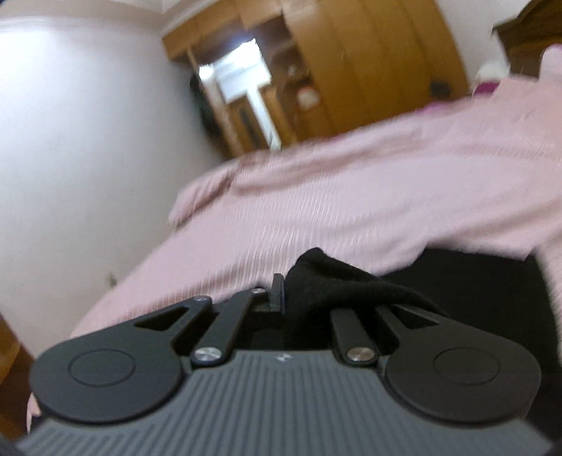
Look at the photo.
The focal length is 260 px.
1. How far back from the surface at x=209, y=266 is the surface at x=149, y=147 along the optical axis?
~161.5 centimetres
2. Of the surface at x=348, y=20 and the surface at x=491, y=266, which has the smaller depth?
The surface at x=491, y=266
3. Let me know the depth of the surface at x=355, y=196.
~55.5 centimetres
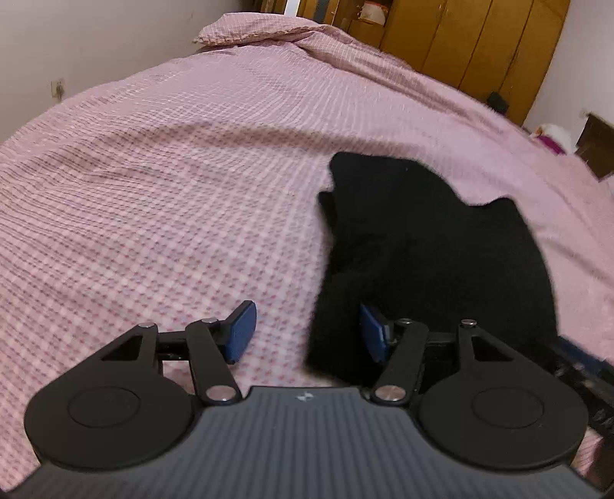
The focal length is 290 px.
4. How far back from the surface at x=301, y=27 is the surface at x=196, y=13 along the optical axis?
~83.8 centimetres
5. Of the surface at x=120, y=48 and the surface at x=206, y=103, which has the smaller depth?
The surface at x=206, y=103
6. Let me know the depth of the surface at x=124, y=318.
~13.8 centimetres
